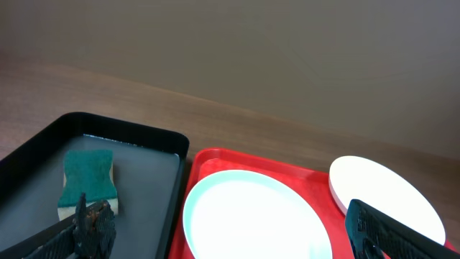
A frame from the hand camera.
Prompt: Does the green sponge located at (x=88, y=177) lie within pixel columns 0 to width / 2?
Response: Yes

Prompt: Where would you grab the green sponge located at (x=88, y=177), its right or left side, to pull it in toward the middle of the image?
Response: Right

Prompt: Between the narrow black tray located at (x=151, y=148) and the image centre, which has the larger pixel x-coordinate, the centre or the object?
Response: The centre

